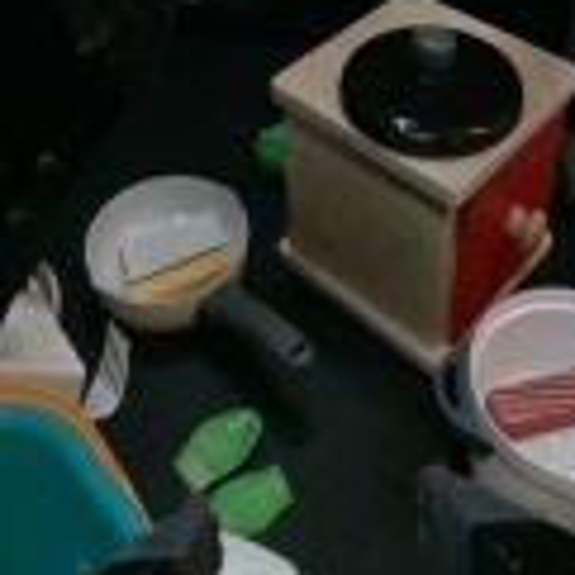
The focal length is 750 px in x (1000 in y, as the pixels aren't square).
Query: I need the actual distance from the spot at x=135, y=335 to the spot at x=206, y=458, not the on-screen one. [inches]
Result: About 3.8 in
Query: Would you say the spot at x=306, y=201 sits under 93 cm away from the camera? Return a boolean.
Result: True
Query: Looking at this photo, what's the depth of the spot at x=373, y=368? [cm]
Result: About 43.9 cm
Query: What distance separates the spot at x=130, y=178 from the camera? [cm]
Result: About 56.6 cm
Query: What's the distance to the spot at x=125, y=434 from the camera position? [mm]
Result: About 414 mm
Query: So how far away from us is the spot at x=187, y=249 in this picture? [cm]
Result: About 46.4 cm
